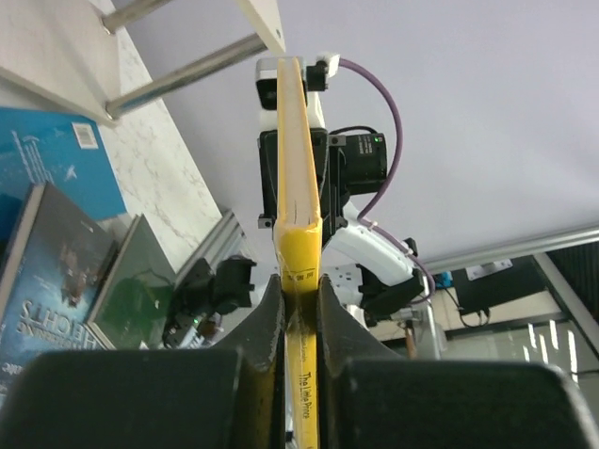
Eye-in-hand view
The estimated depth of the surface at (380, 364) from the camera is 3.3 cm.
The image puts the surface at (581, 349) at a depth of 352.6 cm.
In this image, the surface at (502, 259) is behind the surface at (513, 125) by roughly 13.3 cm.
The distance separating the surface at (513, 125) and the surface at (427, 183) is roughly 20.7 cm.
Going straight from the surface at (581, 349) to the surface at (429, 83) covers 404.1 cm.
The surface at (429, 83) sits 73.4 cm from the camera.
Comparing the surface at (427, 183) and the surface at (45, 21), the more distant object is the surface at (427, 183).
